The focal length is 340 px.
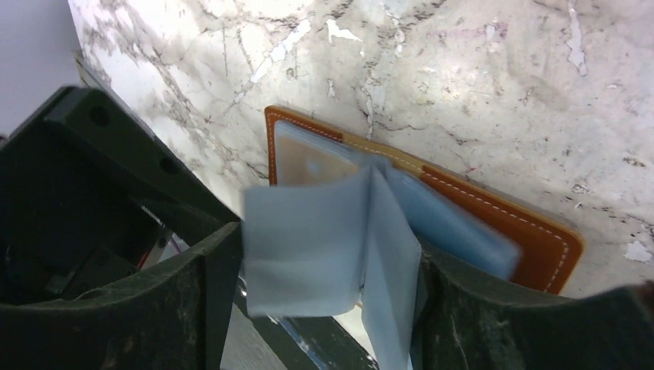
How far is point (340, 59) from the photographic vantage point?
0.486 ft

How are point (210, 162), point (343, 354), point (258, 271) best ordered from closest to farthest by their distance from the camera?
1. point (258, 271)
2. point (343, 354)
3. point (210, 162)

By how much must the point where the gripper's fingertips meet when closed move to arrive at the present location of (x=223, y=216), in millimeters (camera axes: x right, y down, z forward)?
(-42, -5, 3)

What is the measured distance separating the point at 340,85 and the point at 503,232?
92mm

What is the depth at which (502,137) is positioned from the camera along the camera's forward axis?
0.111m

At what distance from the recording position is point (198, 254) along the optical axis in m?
0.103

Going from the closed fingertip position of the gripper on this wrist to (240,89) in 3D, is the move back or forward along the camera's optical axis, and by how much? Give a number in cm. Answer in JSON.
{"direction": "forward", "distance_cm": 6.6}

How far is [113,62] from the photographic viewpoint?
1.283 feet

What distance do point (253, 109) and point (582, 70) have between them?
0.171 metres

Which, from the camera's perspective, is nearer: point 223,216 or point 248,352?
point 223,216

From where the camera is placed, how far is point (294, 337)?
0.283 m

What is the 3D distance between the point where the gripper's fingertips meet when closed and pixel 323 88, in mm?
68

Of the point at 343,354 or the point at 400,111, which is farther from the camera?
the point at 343,354

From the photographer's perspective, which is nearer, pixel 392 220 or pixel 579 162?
pixel 579 162

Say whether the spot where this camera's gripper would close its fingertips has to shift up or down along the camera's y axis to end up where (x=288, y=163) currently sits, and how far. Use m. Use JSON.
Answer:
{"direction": "up", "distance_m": 0.031}

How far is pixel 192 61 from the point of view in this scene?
0.249m

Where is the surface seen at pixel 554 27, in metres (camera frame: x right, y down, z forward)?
(0.062, -0.044, 0.091)

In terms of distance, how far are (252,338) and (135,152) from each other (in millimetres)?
292

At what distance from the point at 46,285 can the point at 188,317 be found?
0.088 metres

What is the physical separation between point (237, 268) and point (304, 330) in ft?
0.505

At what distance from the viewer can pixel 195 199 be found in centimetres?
14.9

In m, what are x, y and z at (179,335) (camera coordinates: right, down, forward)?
(-0.039, 0.039, 0.087)

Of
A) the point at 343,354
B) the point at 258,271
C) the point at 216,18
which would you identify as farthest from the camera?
the point at 343,354

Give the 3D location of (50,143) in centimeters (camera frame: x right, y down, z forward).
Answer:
(-10.6, -1.7, 12.6)

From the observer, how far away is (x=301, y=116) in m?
0.178

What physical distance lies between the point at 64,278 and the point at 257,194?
0.293ft

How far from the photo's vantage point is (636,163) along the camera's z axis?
89 mm
